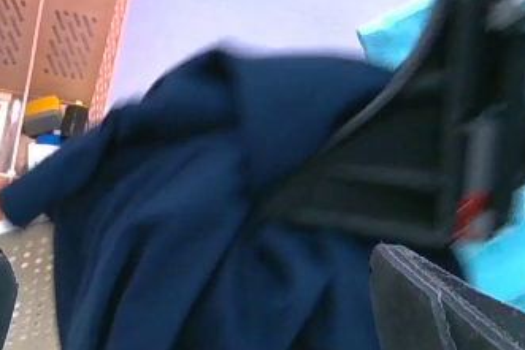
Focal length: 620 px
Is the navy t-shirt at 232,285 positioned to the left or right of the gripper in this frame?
right
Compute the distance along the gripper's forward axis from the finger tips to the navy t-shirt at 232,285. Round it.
around 0.04 m
